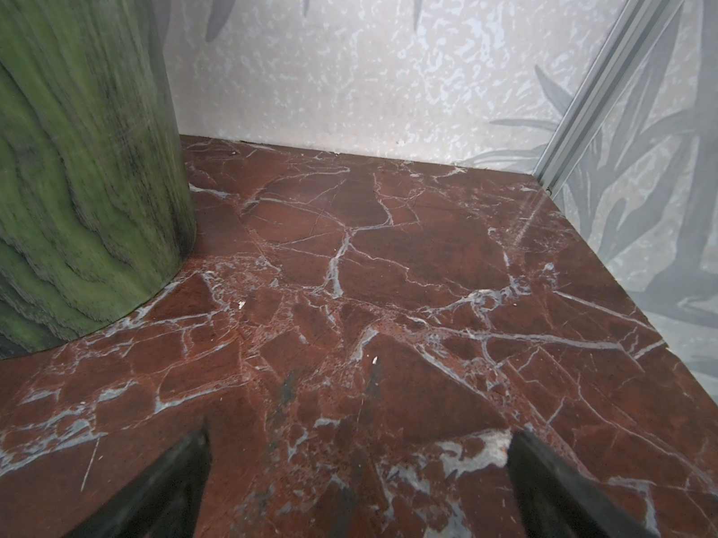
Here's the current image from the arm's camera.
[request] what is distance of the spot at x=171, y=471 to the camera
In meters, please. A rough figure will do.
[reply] 0.07m
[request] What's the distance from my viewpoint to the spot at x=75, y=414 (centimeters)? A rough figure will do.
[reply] 16cm
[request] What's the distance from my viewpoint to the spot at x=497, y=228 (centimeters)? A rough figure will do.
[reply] 33cm
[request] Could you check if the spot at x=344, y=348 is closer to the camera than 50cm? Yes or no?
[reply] yes
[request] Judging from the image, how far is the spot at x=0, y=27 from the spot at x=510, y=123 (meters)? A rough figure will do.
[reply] 0.48m
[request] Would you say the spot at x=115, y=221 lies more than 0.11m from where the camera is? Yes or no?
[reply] yes
